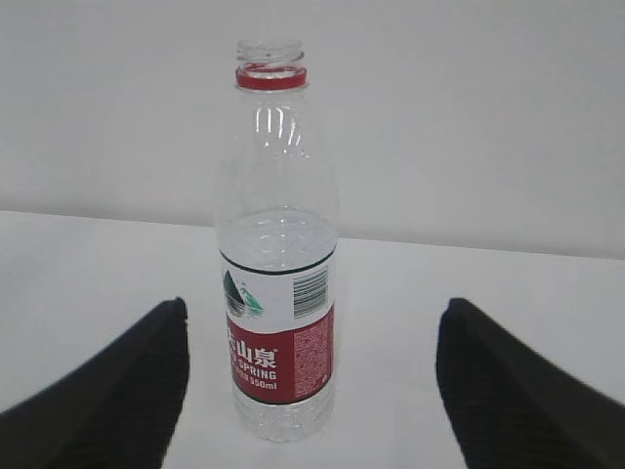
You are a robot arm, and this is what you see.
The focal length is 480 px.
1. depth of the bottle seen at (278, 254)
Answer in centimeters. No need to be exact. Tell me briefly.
The bottle seen at (278, 254) sits 22 centimeters from the camera.
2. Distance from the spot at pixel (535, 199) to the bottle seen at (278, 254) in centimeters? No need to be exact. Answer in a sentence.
Between the bottle seen at (278, 254) and the spot at pixel (535, 199), the distance is 34 centimeters.
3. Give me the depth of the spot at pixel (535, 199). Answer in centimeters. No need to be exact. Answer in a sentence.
From the lens, the spot at pixel (535, 199) is about 47 centimeters away.
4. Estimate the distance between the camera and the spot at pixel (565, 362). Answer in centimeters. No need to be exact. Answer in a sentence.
The distance from the camera to the spot at pixel (565, 362) is 34 centimeters.
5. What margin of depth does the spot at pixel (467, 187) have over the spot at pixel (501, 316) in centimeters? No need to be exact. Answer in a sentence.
In this image, the spot at pixel (467, 187) is behind the spot at pixel (501, 316) by roughly 9 centimeters.
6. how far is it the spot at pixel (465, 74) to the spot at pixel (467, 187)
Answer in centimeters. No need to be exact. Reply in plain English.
Straight-line distance, the spot at pixel (465, 74) to the spot at pixel (467, 187): 11 centimeters.
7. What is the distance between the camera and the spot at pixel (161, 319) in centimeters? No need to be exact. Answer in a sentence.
The spot at pixel (161, 319) lies at roughly 10 centimeters from the camera.
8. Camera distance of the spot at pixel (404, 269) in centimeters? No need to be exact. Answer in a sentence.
Along the camera's viewing axis, the spot at pixel (404, 269) is 45 centimeters out.
